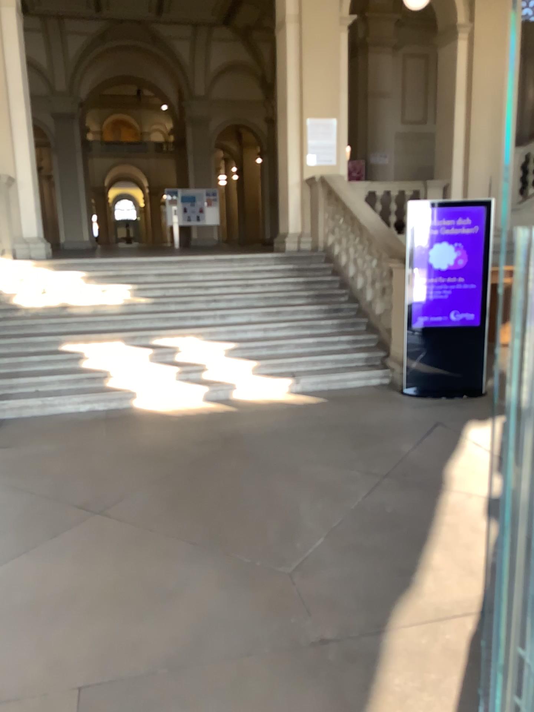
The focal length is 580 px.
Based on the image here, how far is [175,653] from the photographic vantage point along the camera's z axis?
2176mm

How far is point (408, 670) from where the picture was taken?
2.06 meters

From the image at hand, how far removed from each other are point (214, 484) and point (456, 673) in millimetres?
1903

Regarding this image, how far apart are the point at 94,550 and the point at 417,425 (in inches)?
107

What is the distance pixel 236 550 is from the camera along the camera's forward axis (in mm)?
2867

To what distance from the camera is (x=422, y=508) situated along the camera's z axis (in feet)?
10.7

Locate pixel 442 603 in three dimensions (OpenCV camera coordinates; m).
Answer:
(0.74, 1.07, 2.44)

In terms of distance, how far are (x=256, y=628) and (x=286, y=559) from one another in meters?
0.51

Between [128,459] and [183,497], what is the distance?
803 millimetres

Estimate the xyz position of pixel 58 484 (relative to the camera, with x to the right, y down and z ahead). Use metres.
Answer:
(-1.32, 0.86, 3.70)

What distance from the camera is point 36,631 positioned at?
2307 millimetres

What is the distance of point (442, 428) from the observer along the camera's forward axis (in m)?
4.55

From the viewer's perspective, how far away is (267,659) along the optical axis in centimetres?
213

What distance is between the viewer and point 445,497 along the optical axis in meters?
3.39

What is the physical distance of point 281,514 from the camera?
3.23 metres

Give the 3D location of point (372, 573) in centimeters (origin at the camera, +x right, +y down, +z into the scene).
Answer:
(49, 103, 266)
